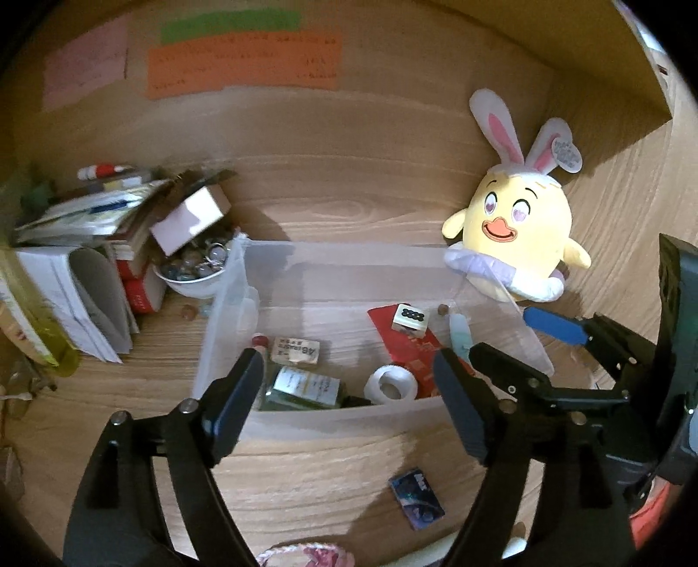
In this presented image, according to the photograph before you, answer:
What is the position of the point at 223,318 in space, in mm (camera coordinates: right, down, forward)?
(-89, 26, 174)

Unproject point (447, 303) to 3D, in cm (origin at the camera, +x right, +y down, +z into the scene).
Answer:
(12.3, 2.7, 31.4)

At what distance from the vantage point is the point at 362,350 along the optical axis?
25.0 centimetres

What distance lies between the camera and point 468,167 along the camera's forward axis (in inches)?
12.95

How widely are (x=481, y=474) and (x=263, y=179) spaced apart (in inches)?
14.57

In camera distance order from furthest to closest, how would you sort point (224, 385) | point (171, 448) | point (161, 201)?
point (161, 201) > point (224, 385) > point (171, 448)

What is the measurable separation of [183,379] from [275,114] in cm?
27.6

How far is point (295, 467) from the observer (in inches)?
6.36

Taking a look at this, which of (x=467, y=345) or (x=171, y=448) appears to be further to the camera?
(x=467, y=345)

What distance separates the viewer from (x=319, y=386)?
0.171 m

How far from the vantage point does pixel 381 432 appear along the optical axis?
18.7 cm

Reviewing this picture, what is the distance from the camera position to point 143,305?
0.707 feet

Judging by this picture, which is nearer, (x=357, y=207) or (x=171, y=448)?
(x=171, y=448)

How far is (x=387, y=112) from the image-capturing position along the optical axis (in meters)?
0.260

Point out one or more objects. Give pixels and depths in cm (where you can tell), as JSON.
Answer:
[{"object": "small blue packet", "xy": [417, 497], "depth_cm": 14.4}, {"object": "eraser", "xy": [295, 351], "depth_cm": 22.2}, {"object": "green bottle", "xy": [306, 388], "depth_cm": 16.8}, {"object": "white tape roll", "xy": [391, 384], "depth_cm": 20.8}, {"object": "clear plastic bin", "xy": [306, 417]}]

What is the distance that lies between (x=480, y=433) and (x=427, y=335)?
202 mm

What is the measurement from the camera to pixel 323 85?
0.224 m

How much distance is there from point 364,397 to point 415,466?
73 mm
